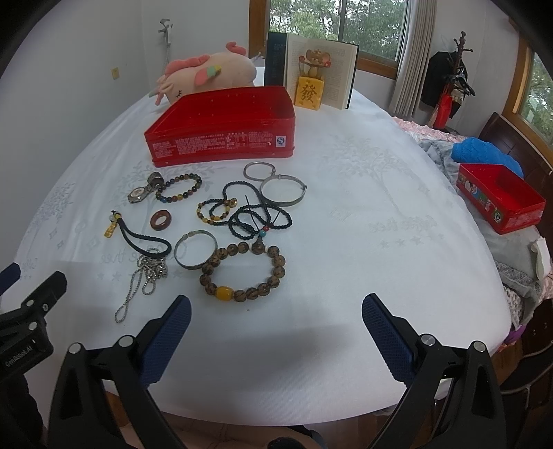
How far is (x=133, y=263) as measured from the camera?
20.7 centimetres

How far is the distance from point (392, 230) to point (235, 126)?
0.259 metres

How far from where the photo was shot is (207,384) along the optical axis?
13.9cm

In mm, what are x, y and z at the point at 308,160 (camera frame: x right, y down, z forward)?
(52, -120, 324)

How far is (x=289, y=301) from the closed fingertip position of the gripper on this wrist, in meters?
0.063

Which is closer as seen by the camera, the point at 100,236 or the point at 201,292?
the point at 201,292

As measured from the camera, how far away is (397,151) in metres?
0.371

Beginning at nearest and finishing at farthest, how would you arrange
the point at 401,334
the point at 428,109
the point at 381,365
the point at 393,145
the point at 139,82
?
1. the point at 401,334
2. the point at 381,365
3. the point at 393,145
4. the point at 139,82
5. the point at 428,109

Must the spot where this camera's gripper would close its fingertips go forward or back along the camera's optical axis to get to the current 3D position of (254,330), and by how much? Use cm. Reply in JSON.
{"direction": "forward", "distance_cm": 4.1}

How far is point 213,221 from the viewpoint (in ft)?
0.783

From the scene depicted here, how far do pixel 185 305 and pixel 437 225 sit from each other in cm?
32.9

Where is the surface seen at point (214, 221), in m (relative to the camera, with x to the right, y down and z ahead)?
(-0.071, -0.016, 0.239)

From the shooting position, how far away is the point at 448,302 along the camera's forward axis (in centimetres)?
17.9

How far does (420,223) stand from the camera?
0.820 feet

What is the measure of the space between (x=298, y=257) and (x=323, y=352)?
0.097 metres

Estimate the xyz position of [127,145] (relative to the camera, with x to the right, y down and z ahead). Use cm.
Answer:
(-36.0, -22.0, 38.8)

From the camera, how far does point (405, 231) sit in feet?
0.785

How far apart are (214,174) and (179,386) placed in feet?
0.906

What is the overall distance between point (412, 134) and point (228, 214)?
167.3 cm

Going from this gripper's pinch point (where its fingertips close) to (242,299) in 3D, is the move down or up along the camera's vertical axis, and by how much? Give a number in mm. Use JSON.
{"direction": "down", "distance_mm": 20}

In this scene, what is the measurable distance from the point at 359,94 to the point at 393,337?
2.941 feet

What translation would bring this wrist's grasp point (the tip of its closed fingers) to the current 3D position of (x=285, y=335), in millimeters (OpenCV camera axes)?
(7, 49, 39)

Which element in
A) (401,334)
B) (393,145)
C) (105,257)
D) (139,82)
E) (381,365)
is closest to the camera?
(401,334)

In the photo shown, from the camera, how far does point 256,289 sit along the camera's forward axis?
0.610 feet

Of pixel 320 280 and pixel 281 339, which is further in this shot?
pixel 320 280

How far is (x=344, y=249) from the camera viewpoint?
0.221m

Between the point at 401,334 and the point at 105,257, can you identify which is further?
the point at 105,257
